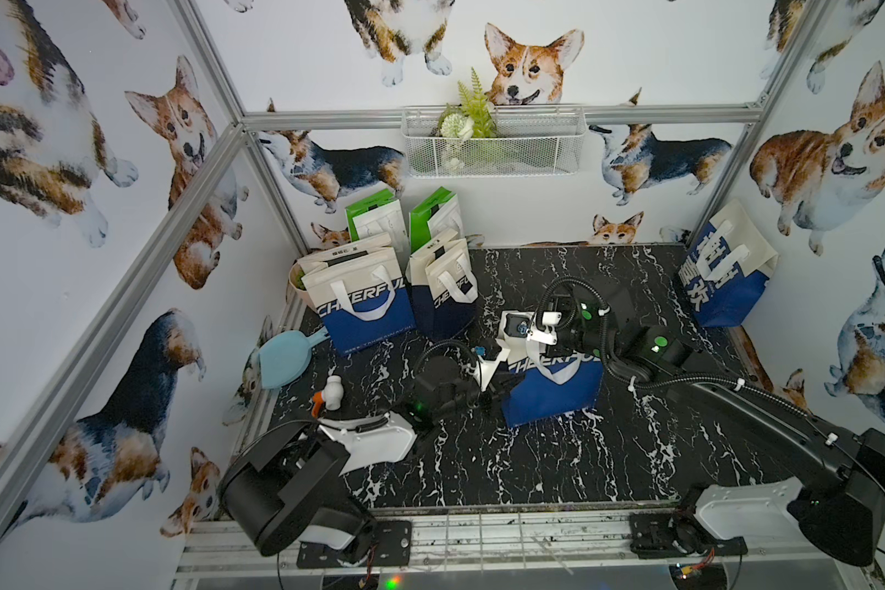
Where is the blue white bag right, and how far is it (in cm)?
(722, 261), 96.5 cm
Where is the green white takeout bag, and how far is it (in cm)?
(378, 216), 96.6 cm
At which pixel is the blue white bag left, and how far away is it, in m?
(358, 290), 0.904 m
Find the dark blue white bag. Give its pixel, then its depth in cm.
(444, 295), 90.1 cm
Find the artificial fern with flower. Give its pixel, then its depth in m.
(457, 129), 0.843 m
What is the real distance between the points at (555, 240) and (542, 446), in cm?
62.9
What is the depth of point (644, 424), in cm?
89.9
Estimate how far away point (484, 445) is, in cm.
87.3
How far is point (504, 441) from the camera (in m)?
0.875
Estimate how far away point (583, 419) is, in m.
0.905
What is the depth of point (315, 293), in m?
0.846
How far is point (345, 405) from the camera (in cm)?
92.1
